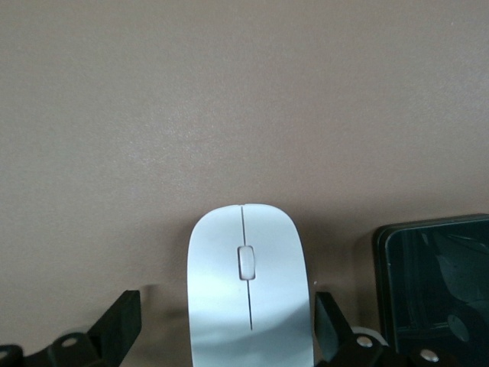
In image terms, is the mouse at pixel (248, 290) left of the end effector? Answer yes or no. no
